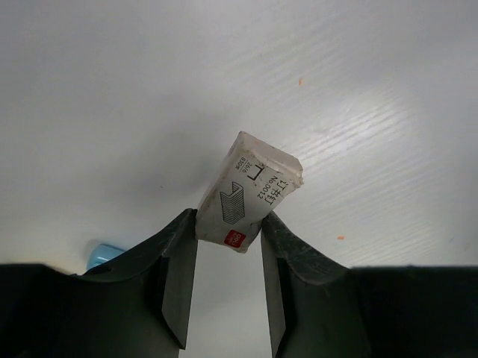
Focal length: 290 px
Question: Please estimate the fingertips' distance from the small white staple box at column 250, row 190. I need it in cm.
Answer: 3.1 cm

